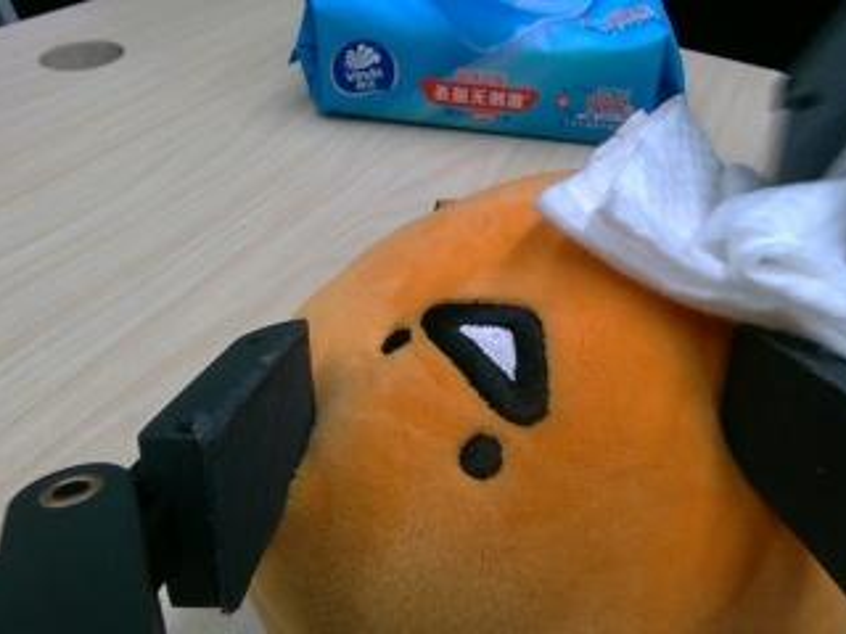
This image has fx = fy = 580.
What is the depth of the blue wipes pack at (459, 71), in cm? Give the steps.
Physical size ~ 19.7 cm
Edge pixels: (305, 71), (680, 71)
Size in the image = 680 - 305 = 375 px
Distance = focal length * physical size / size in the image = 580 * 19.7 / 375 = 30.5 cm
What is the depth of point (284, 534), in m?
0.089
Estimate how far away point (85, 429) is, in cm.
18.1
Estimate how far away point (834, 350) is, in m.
0.076
